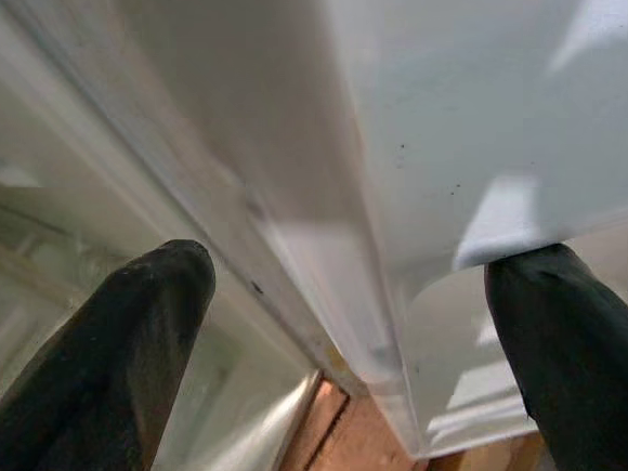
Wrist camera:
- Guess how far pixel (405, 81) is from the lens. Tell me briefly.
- The z-distance from the camera to pixel (405, 81) is 8.3 centimeters.
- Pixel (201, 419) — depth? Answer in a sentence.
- Seen from the camera, pixel (201, 419) lies at a depth of 46.2 centimeters.
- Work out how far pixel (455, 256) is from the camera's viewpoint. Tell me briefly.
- Measured from the camera, pixel (455, 256) is 8.6 centimeters away.
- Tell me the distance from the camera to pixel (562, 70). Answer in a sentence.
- From the look of it, pixel (562, 70) is 7.9 centimeters from the camera.
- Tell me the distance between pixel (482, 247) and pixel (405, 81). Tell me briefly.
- The distance separating pixel (482, 247) and pixel (405, 81) is roughly 3.5 centimeters.
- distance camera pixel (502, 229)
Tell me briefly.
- The distance from the camera to pixel (502, 229) is 8.8 centimeters.
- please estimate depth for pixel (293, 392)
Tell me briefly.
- The z-distance from the camera to pixel (293, 392) is 45.8 centimeters.
